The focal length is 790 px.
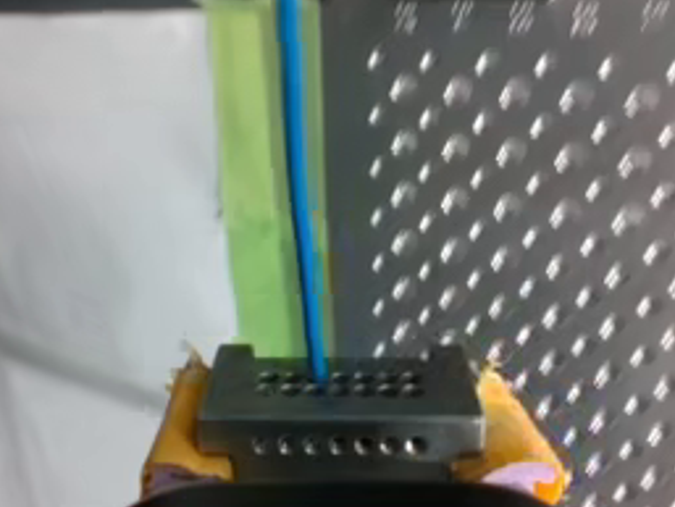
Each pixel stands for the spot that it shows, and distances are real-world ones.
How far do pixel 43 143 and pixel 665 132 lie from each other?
0.920 feet

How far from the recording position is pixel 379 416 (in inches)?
4.29

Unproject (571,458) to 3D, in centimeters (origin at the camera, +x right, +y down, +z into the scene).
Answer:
(9.1, 8.0, 30.7)

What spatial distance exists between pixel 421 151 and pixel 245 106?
7.7 cm

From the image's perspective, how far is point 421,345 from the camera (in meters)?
0.322

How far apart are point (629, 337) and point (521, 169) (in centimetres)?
7.0

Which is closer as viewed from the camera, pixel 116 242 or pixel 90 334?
pixel 116 242

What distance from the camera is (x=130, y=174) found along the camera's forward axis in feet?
1.199

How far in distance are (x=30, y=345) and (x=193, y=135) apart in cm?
19.6

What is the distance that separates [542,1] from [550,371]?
0.434 feet

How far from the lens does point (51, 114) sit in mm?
377

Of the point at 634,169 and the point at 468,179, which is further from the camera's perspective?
the point at 468,179

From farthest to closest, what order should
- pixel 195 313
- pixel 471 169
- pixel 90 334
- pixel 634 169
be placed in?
pixel 90 334 → pixel 195 313 → pixel 471 169 → pixel 634 169

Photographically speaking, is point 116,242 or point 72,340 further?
point 72,340

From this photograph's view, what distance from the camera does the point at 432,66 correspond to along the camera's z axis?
0.919ft

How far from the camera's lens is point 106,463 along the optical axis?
1.527 ft

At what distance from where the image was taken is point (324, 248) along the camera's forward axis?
327mm

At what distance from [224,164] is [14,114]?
126mm

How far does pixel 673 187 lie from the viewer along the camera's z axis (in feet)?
0.847

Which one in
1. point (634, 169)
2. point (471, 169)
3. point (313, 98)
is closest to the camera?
point (634, 169)

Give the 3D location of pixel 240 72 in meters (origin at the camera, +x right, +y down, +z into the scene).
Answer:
(-0.039, -0.072, 0.317)

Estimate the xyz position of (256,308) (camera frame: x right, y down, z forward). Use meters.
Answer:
(-0.037, 0.025, 0.356)

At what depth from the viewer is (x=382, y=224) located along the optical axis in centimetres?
31.0
